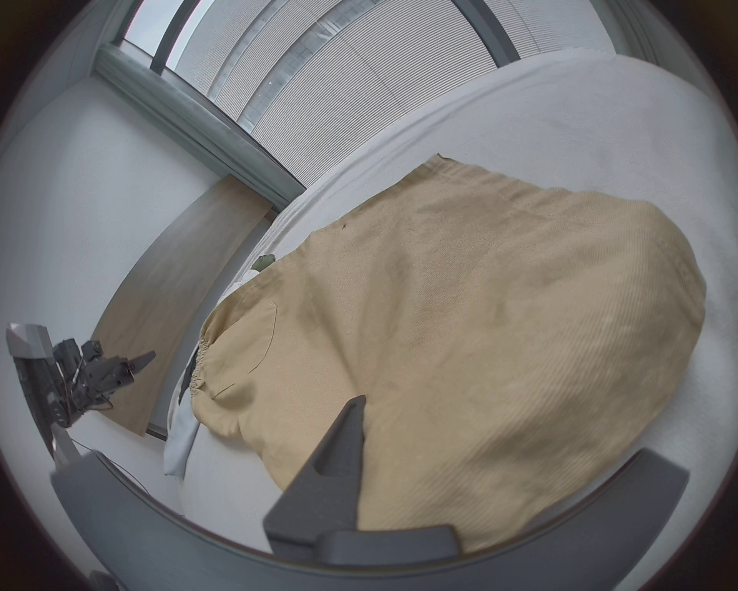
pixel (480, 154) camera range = 15.0 centimetres
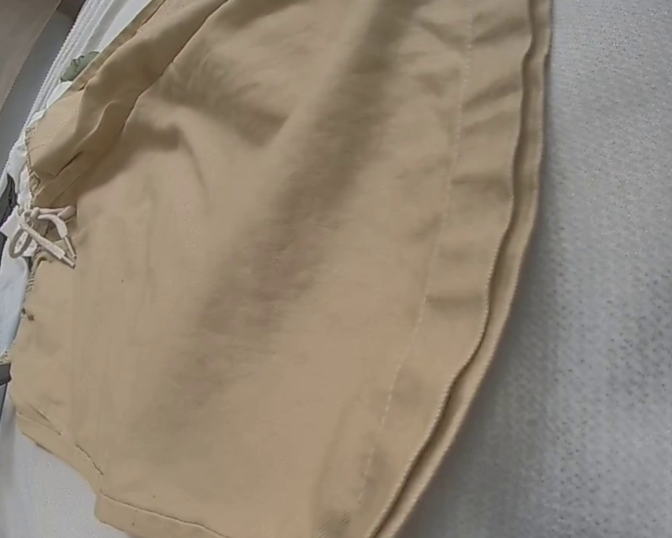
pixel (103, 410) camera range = 19.3 centimetres
